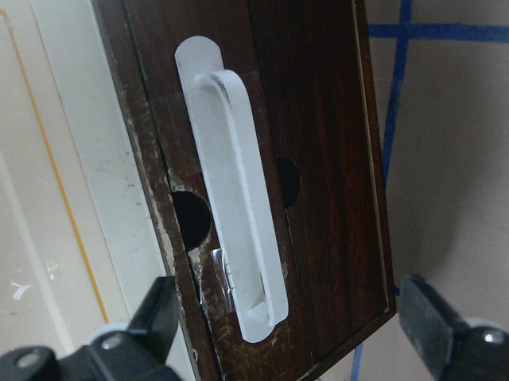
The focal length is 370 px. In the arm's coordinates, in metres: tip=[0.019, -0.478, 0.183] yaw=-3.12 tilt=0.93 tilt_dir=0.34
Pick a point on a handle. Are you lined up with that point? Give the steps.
Handle: at (235, 214)
Spot straight below the gripper: (493, 166)
Offset right in the picture ~ -0.083 m
Offset up in the picture ~ -0.015 m
Picture right, in the arm's axes = (cos(yaw), sin(yaw)) = (cos(-3.12), sin(-3.12)) = (-1.000, -0.022)
Picture up, in the arm's axes = (-sin(yaw), cos(yaw)) = (0.022, -1.000)
Move = offset right * picture right + offset up * picture up = -0.083 * (-1.000, -0.022) + (-0.015) * (0.022, -1.000) = (0.083, 0.017) m
Target = tip + move = (0.019, -0.478) + (0.083, 0.017) = (0.102, -0.461) m
Length of the move = sqrt(0.083**2 + 0.017**2) = 0.085 m
Lined up (within 0.02 m)? 0.085 >= 0.02, so no
